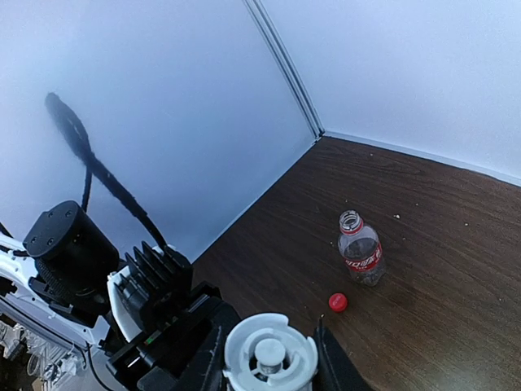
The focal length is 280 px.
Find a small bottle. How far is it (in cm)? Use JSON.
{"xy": [359, 242], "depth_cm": 36.1}
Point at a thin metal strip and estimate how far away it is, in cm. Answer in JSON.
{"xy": [257, 11], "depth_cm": 62.6}
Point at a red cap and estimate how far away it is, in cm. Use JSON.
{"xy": [337, 300], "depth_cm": 42.3}
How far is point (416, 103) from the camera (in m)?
0.507
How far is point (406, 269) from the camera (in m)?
0.412
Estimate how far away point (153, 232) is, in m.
0.650
